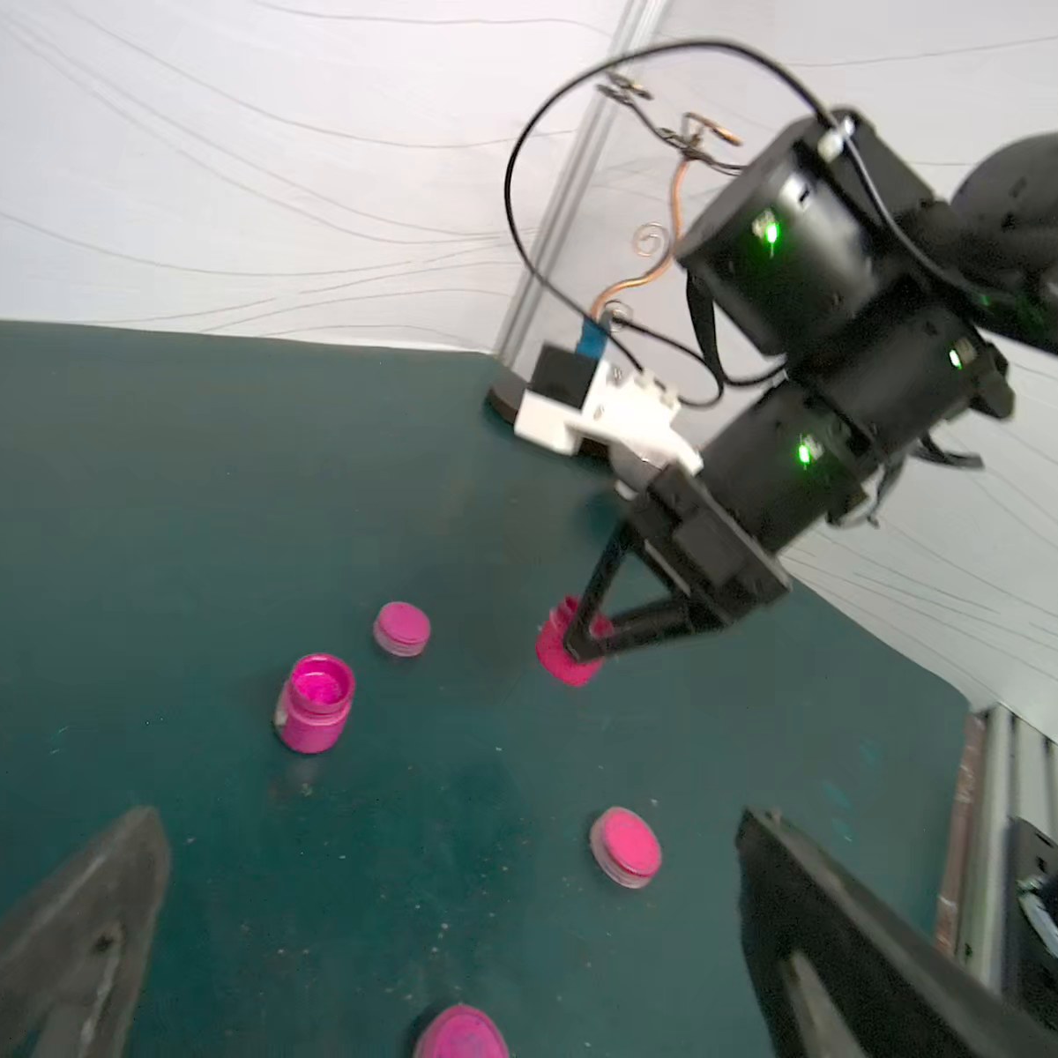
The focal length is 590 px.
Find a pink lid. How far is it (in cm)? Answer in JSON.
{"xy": [632, 846], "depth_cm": 29.6}
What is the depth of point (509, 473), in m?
0.611
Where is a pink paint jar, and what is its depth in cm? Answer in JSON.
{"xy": [315, 703], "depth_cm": 28.2}
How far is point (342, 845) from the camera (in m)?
0.255
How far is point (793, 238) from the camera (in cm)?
20.8
